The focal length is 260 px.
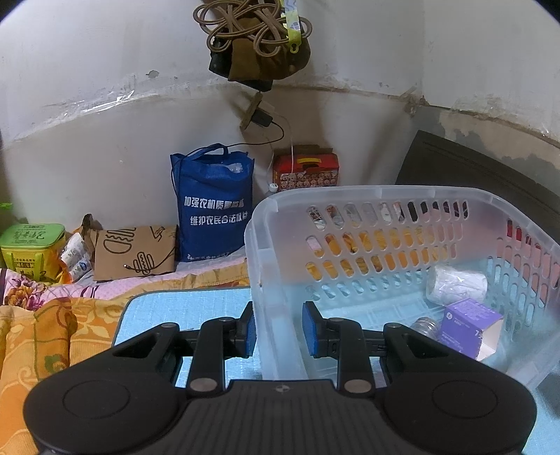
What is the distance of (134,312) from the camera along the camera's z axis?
0.26 m

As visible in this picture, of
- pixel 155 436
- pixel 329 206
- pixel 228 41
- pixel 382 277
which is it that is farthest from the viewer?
pixel 228 41

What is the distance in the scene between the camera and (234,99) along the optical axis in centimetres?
75.9

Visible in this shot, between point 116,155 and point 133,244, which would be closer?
point 116,155

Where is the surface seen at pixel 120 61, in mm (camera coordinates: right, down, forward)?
(-484, -577, 535)

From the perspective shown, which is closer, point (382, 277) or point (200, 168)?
point (382, 277)

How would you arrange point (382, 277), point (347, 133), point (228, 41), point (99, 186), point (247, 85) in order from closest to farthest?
point (382, 277) → point (228, 41) → point (247, 85) → point (99, 186) → point (347, 133)

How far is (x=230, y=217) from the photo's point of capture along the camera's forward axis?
81.4cm

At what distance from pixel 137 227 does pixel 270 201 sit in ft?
2.73

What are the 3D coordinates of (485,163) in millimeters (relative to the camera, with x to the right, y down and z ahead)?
(838, -344, 765)

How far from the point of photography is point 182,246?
836mm

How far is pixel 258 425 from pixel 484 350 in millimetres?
194

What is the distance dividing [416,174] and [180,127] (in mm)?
1030

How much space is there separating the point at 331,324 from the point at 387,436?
0.197ft

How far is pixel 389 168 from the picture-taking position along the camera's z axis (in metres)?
1.17

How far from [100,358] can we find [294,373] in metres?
0.07

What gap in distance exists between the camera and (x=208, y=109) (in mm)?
745

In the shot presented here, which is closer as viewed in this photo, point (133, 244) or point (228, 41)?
point (228, 41)

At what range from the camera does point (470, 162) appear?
828mm

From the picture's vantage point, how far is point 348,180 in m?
1.12

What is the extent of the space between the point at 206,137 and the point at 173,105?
0.16 meters

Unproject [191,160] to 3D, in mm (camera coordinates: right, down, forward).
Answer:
(-264, -272, 737)

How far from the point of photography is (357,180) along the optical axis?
44.76 inches
